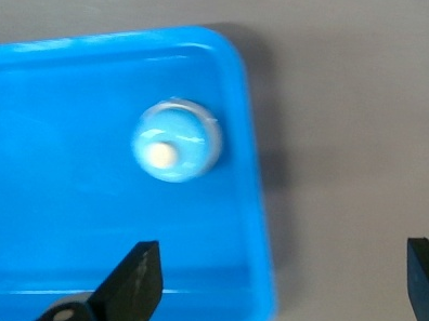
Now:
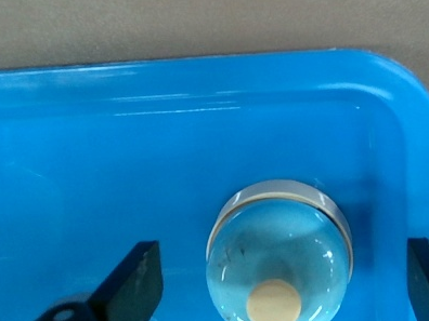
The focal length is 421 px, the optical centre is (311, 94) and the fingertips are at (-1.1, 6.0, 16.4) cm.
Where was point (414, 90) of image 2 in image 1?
[223, 47]
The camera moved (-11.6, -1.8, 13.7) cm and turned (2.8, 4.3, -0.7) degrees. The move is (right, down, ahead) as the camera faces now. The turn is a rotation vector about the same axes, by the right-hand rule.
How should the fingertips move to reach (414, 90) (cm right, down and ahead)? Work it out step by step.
Same point in image 1: (223, 47)
Lens distortion: small
With the camera's turn undone = (223, 47) rotated by (-2.8, -4.3, 0.7) degrees = (190, 66)
Shift in x = 190 - 414 = -224 px
Pixels from centre = 190 - 311 = -121 px
Depth = (focal length · move right - pixels from centre · move ahead) / shift = (421 · (-11.6) - (-121) · 13.7) / (-224) = (-4883.6 - (-1657.7)) / (-224) = -3225.9 / (-224) = 14.4 cm
Right of the camera = (x - centre x) · depth / focal length = (414 - 311) · 14.4 / 421 = 3.5 cm
Down from the camera = (y - centre y) · depth / focal length = (90 - 94) · 14.4 / 421 = -0.1 cm
From the fingertips = (right, down, depth) - fingertips = (3.5, -0.1, 14.4) - (-1.1, 6.0, 16.4) = (4.6, -6.1, -2.0) cm
Between the fingers? no
